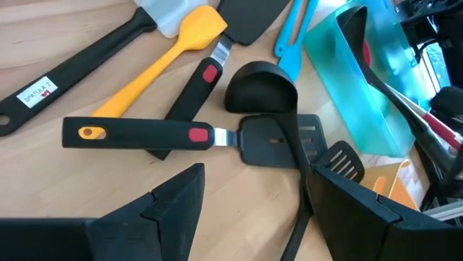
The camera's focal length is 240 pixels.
Q1. What is the fingertip distance to the black ladle at x=262, y=86?
A: 6 inches B: 11 inches
A1. A

Q2. What is the fingertip distance to the yellow spatula at x=163, y=61?
A: 7 inches B: 4 inches
A2. A

Q3. What is the fingertip distance to the black turner at x=174, y=135?
A: 8 inches B: 4 inches
A3. B

